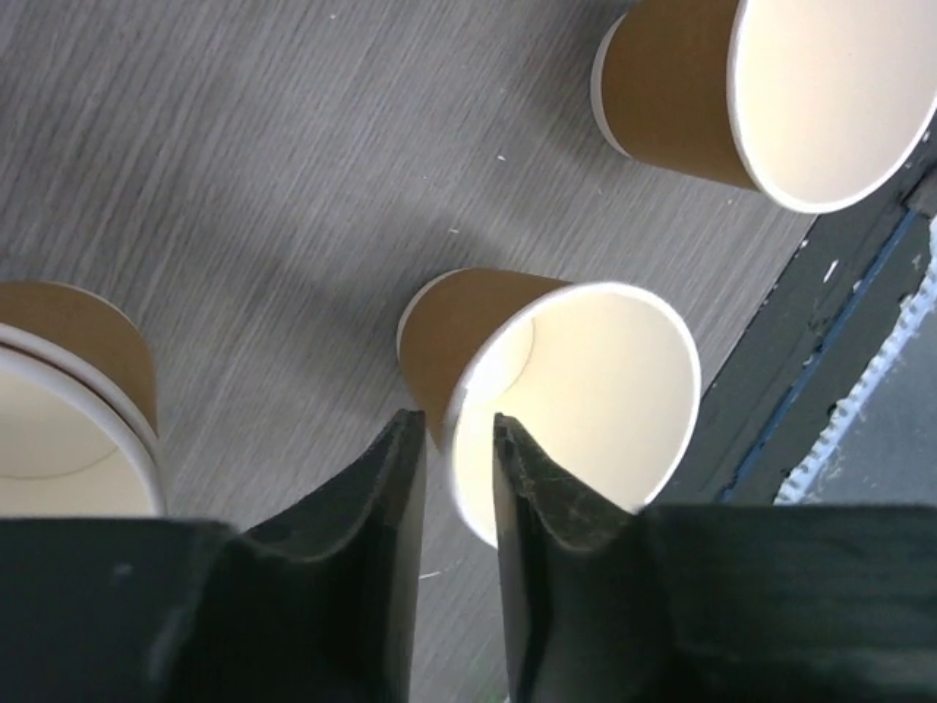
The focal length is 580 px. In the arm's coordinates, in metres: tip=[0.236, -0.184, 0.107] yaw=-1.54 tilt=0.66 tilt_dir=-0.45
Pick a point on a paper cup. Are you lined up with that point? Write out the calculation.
Paper cup: at (593, 362)
Going straight down, the gripper lands at: (446, 412)
Gap right in the image ≈ 0.068 m
Gap up in the image ≈ -0.003 m
Image right, in the arm's axes = (cos(yaw), sin(yaw)) = (cos(-1.54), sin(-1.54)) = (0.031, -1.000)
Image up, in the arm's axes = (-sin(yaw), cos(yaw)) = (1.000, 0.031)
Move = gap right · image right + gap up · image up = 0.068 · (0.031, -1.000) + (-0.003) · (1.000, 0.031) = (-0.001, -0.068) m
Target = tip + move = (0.236, -0.184) + (-0.001, -0.068) = (0.235, -0.252) m
Distance to move = √((-0.001)² + (-0.068)²) = 0.068 m
Lined up (within 0.02 m)? 0.068 ≥ 0.02, so no
